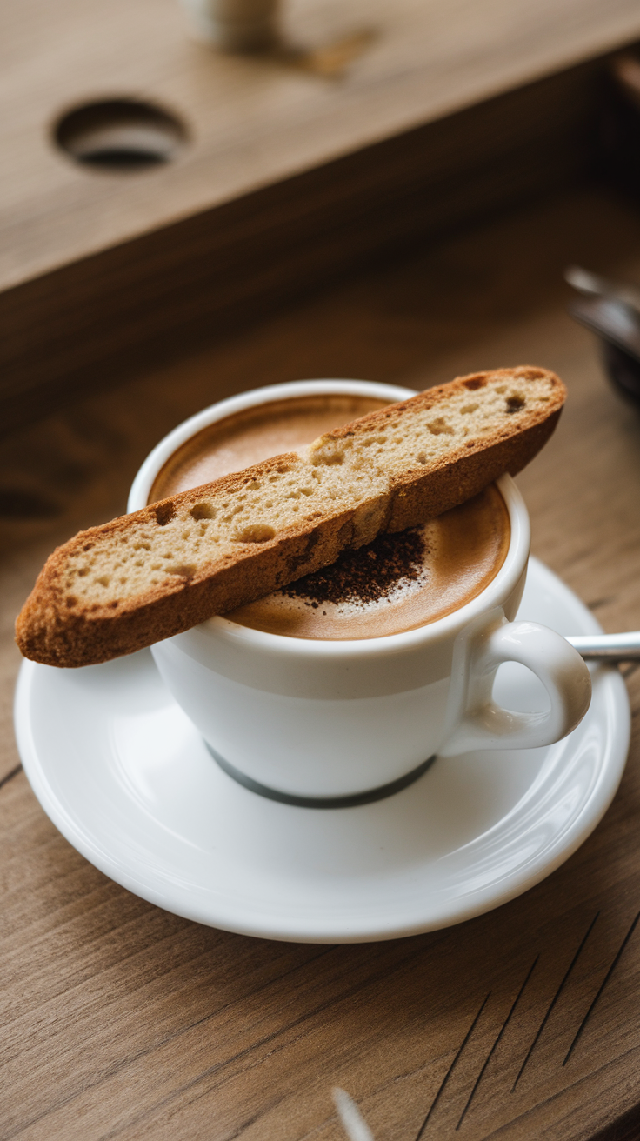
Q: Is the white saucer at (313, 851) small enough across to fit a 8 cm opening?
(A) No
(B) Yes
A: A
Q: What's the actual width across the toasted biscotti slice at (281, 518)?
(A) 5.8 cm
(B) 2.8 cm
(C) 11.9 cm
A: B
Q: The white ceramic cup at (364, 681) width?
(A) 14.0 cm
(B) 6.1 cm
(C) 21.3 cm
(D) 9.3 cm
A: D
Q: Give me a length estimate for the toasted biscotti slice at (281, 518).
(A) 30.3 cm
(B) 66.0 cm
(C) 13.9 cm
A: C
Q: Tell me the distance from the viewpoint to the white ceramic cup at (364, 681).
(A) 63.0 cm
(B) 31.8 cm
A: B
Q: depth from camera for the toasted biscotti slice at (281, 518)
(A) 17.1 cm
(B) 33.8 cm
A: B
